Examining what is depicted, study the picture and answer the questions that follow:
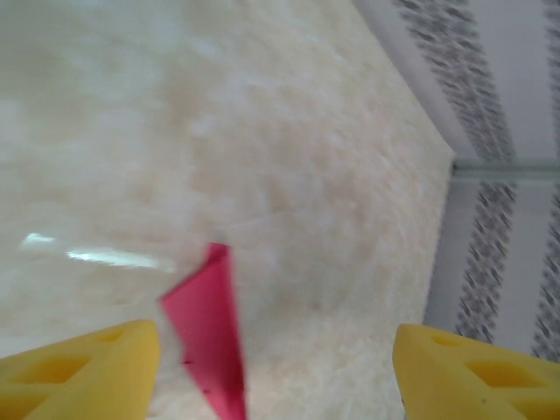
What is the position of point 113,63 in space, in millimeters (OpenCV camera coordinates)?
(-98, -91, 208)

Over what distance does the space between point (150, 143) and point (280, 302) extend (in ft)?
0.656

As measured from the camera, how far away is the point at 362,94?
1.404ft

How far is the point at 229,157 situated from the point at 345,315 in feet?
0.904

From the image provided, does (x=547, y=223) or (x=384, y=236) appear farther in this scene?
(x=547, y=223)

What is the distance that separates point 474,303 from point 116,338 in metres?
0.799

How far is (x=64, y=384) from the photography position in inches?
2.34

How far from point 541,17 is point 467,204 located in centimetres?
44.9

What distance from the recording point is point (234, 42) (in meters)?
0.275

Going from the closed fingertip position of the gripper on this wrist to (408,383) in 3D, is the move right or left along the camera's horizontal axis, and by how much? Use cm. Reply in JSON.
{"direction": "right", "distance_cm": 3.2}

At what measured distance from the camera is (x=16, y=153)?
0.176m

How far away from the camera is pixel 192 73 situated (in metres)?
0.249

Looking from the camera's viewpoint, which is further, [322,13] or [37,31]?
[322,13]

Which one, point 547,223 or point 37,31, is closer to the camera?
point 37,31

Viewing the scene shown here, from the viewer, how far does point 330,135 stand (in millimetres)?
385

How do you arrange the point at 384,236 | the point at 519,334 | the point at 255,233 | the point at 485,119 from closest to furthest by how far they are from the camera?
the point at 255,233 < the point at 384,236 < the point at 485,119 < the point at 519,334

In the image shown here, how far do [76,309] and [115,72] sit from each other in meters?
0.146

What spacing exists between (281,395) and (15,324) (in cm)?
26.8

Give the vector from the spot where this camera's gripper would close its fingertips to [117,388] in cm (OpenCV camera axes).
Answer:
(-3.3, 0.2, -2.3)

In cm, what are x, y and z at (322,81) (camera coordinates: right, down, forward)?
(5.1, -13.9, 36.5)

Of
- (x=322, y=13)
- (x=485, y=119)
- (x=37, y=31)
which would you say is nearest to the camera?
(x=37, y=31)

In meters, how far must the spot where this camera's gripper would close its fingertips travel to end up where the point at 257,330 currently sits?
0.245

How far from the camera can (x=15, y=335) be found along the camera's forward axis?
0.602 ft

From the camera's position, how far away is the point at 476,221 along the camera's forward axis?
2.452 ft

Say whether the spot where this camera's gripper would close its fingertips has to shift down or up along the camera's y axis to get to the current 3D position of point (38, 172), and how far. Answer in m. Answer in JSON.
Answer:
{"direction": "up", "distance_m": 0.056}

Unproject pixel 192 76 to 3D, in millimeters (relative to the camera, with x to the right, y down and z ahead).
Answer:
(-59, -99, 249)

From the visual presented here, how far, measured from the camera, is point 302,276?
0.370 metres
